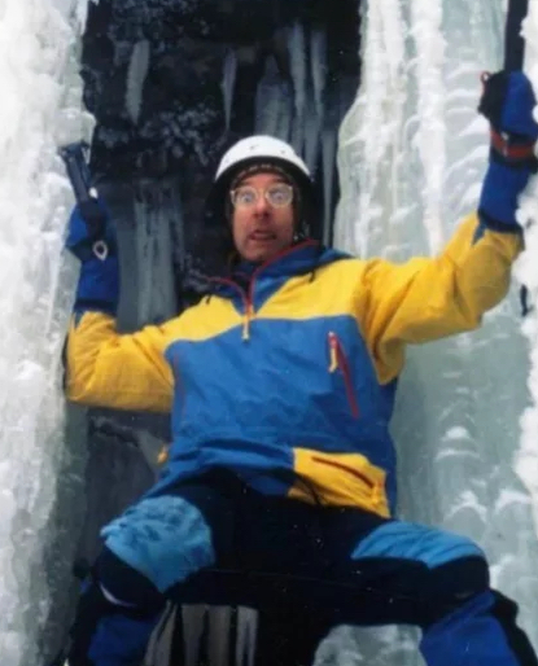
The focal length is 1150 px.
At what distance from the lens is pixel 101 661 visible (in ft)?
6.05

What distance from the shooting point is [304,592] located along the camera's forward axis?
1.82 meters

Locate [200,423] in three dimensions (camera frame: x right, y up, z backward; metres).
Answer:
(-0.12, -0.16, -2.05)

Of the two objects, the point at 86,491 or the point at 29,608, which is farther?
the point at 86,491

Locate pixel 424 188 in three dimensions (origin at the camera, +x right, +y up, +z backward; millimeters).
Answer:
(308, 286, -2260)

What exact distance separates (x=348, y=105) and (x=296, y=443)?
1.70 meters

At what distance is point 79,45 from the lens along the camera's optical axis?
278 centimetres

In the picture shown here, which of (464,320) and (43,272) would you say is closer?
(464,320)

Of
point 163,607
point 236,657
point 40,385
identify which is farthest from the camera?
point 236,657

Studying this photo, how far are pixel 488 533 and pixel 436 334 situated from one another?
35cm

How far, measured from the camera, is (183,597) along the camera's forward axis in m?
1.89

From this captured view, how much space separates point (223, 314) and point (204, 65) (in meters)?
1.48

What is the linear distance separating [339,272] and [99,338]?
0.53 meters

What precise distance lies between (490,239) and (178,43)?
187cm

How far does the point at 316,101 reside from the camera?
11.2ft

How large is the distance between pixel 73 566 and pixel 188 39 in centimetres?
170

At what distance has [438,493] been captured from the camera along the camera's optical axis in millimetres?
2063

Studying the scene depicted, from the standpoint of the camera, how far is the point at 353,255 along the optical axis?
2393mm

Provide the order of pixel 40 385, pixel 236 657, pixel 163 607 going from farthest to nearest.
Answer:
pixel 236 657
pixel 40 385
pixel 163 607

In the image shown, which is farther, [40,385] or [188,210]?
[188,210]

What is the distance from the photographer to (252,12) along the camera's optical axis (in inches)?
135

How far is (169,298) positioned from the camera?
11.1 ft

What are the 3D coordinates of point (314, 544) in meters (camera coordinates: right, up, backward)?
(0.07, -0.33, -1.81)
